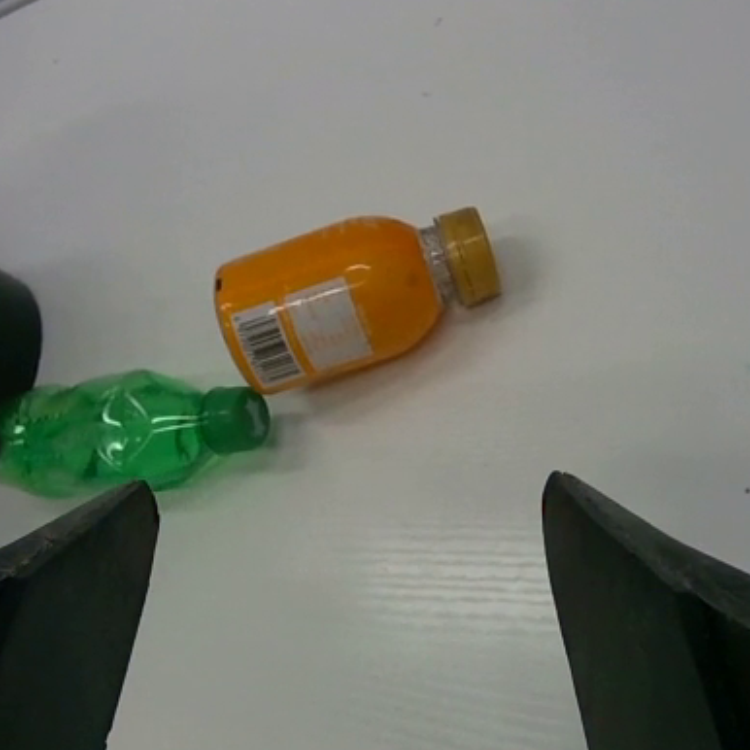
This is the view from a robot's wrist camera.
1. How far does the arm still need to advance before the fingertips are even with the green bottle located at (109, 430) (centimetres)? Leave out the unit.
14.3
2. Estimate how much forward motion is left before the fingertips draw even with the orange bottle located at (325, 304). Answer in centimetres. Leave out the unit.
15.1
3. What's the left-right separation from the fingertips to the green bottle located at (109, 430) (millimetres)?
left by 121
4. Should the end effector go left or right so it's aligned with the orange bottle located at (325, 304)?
left
